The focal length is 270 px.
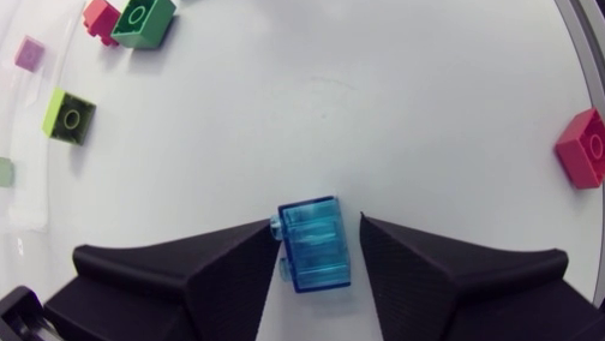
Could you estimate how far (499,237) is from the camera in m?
0.104

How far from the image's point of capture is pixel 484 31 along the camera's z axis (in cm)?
11.3

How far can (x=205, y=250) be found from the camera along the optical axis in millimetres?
62

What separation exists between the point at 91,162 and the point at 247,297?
0.149 metres

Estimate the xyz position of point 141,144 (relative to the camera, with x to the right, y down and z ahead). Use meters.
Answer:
(-0.093, -0.013, 0.137)

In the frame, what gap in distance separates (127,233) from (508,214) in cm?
20.5

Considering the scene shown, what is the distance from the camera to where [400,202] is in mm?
113

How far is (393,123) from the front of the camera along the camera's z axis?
117 millimetres

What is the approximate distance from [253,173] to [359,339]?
0.094 m

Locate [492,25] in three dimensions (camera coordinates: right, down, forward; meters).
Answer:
(0.109, -0.082, 0.112)

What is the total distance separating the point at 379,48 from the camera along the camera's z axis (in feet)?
0.396

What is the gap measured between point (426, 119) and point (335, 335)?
0.111 meters

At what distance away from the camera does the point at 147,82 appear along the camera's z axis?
141 mm

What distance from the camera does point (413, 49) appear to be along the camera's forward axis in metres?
0.118

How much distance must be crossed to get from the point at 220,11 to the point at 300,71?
0.069 metres

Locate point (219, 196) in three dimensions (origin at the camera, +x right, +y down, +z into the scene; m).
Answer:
(-0.040, 0.013, 0.126)

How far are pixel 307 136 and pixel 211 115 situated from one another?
51 millimetres

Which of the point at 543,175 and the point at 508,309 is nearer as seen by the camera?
the point at 508,309

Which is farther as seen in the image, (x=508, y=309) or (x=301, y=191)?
(x=301, y=191)

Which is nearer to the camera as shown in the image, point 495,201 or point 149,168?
point 495,201

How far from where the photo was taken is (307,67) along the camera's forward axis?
12.5 centimetres
